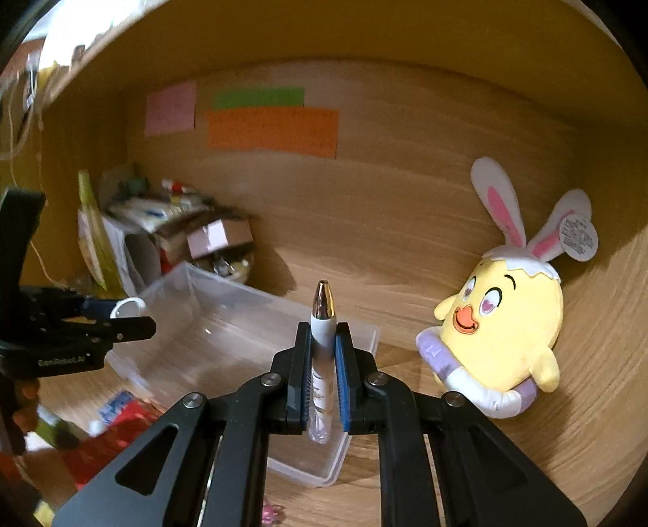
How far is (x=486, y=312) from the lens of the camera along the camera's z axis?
0.196m

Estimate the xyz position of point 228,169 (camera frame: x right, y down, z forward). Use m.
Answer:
(-0.140, -0.152, 0.342)

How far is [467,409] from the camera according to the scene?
5.7 centimetres

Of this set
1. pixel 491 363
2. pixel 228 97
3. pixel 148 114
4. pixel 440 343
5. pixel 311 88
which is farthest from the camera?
pixel 148 114

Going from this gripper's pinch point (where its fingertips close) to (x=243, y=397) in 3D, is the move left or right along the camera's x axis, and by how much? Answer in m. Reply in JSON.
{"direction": "left", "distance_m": 0.024}

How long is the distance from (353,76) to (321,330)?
28.6cm

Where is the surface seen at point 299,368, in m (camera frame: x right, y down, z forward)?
(-0.007, 0.034, 0.080)

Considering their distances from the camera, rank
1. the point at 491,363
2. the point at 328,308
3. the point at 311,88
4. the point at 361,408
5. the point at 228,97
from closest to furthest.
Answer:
1. the point at 361,408
2. the point at 328,308
3. the point at 491,363
4. the point at 311,88
5. the point at 228,97

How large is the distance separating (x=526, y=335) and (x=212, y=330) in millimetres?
361

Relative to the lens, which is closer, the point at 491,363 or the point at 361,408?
the point at 361,408

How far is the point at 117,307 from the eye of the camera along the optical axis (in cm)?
16.5

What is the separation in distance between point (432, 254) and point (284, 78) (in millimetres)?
306

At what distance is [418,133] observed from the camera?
0.801ft

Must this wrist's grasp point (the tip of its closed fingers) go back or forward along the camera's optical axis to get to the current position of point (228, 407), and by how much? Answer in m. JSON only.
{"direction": "back", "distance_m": 0.063}

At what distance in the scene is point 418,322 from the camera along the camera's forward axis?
14.21 inches

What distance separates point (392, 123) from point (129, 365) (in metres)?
0.420

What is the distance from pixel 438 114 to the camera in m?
0.224

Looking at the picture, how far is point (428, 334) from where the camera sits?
255 millimetres

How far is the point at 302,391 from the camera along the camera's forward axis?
0.070 m

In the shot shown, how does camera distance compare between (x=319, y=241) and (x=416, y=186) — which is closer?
(x=416, y=186)

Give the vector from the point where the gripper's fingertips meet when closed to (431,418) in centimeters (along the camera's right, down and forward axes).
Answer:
(3.2, 0.8, -6.9)

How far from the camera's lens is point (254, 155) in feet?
1.051

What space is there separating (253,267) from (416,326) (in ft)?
0.918

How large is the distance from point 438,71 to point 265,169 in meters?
0.264

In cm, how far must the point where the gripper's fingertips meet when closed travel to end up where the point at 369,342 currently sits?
13.5

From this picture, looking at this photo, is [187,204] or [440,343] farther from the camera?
[187,204]

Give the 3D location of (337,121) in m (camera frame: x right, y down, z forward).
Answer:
(0.022, -0.179, 0.266)
